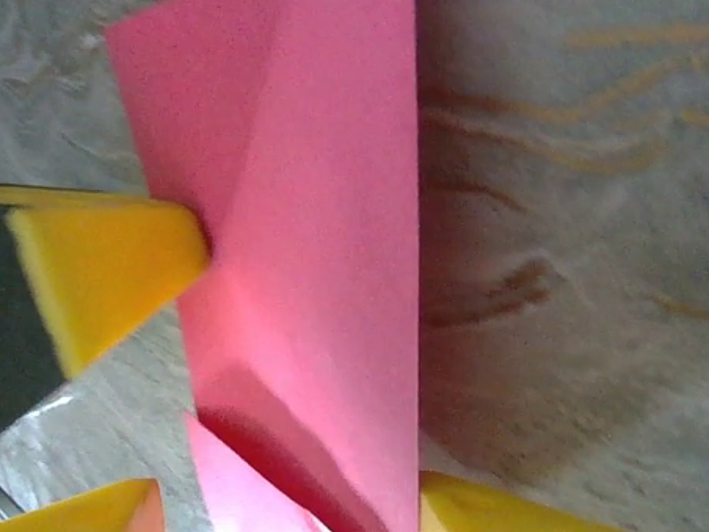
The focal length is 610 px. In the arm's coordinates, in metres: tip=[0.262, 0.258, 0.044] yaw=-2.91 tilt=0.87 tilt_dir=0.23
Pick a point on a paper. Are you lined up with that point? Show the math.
Paper: pixel (267, 82)
Going straight down, the gripper lands at: (387, 433)
Error right in the image ≈ -0.032 m
Error up in the image ≈ 0.056 m
Image right, in the arm's axes = (cos(yaw), sin(yaw)) = (cos(-2.91), sin(-2.91)) = (-0.973, -0.230)
Image up, in the arm's axes = (-sin(yaw), cos(yaw)) = (0.230, -0.973)
Move = error right × image right + error up × image up = -0.032 × (-0.973, -0.230) + 0.056 × (0.230, -0.973) = (0.044, -0.047) m
Target = tip + move = (0.262, 0.258) + (0.044, -0.047) = (0.306, 0.211) m
Distance to move = √(0.044² + (-0.047)²) = 0.064 m
Lined up (within 0.02 m)? 0.064 ≥ 0.02, so no
